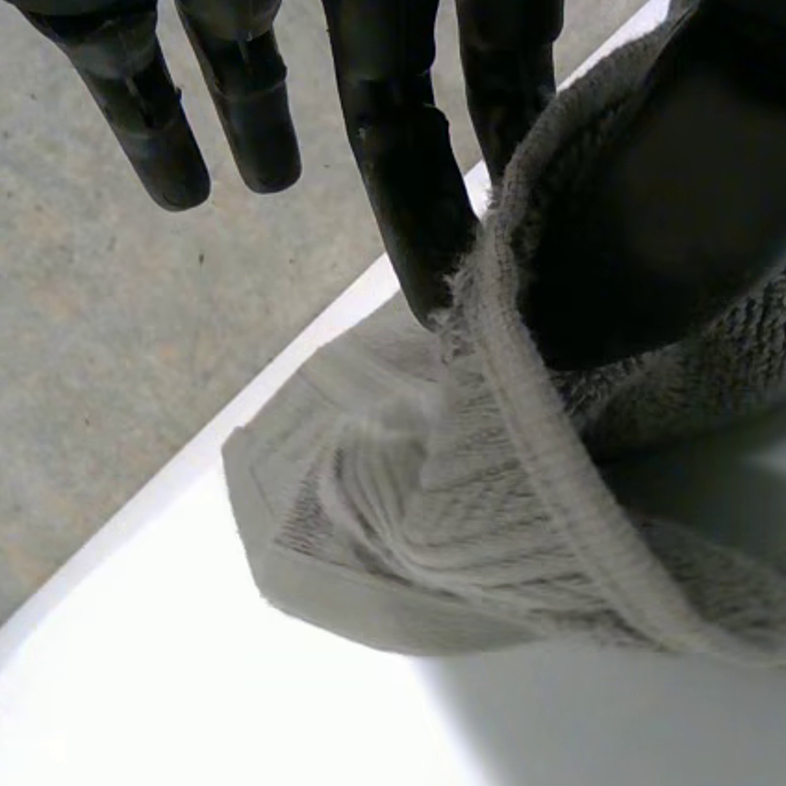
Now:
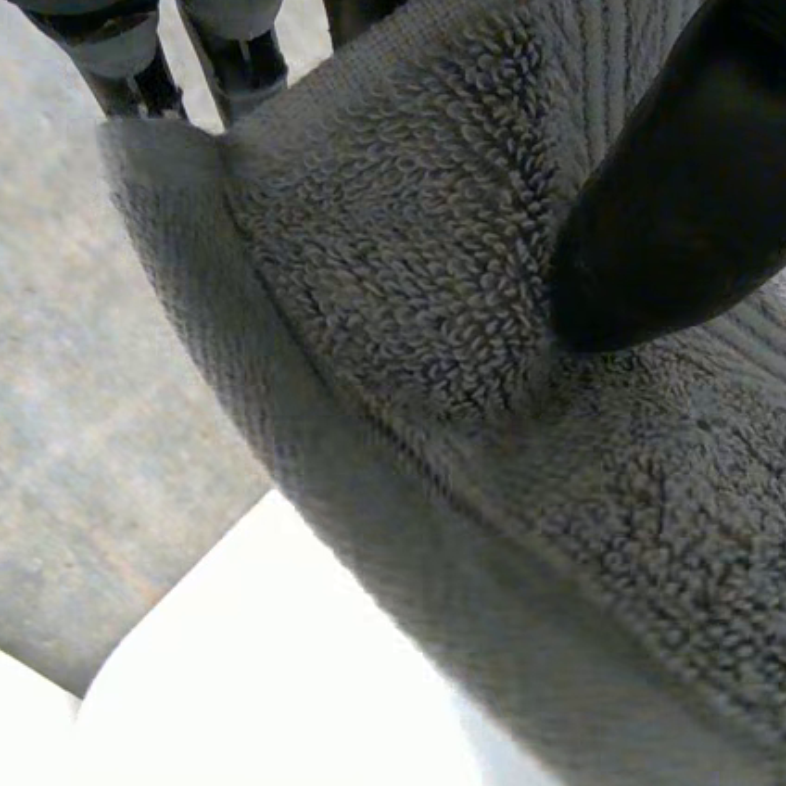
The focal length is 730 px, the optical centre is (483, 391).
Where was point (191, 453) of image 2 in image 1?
[74, 439]
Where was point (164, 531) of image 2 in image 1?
[48, 514]
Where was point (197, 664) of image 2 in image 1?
[49, 635]
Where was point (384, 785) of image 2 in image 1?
[138, 727]
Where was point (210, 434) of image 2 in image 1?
[93, 422]
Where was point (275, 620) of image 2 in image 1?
[114, 591]
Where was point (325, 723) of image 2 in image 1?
[116, 678]
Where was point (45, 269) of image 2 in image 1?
out of view
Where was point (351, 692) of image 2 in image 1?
[142, 650]
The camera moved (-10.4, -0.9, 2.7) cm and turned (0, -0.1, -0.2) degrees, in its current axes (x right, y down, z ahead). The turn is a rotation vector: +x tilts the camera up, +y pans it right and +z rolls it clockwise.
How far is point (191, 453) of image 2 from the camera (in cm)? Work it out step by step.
In image 1: (74, 439)
Lens distortion: small
Corrected for the turn = (74, 439) rotated by (0, 0.1, 0.2) degrees = (76, 438)
Parallax in x = 76 - 191 = -115 px
Pixels from centre = 76 - 483 = -407 px
Depth = (focal length · move right - pixels from centre · move ahead) / parallax = (730 · (-10.4) - (-407) · 2.7) / (-115) = (-7592 - (-1098.9)) / (-115) = -6493.1 / (-115) = 56.5 cm
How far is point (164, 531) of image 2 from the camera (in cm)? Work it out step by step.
In image 1: (48, 514)
Lens distortion: small
Corrected for the turn = (48, 514) rotated by (0, 0.1, 0.2) degrees = (49, 512)
Parallax in x = 49 - 164 = -115 px
Pixels from centre = 49 - 483 = -434 px
Depth = (focal length · move right - pixels from centre · move ahead) / parallax = (730 · (-10.4) - (-434) · 2.7) / (-115) = (-7592 - (-1171.8)) / (-115) = -6420.2 / (-115) = 55.8 cm
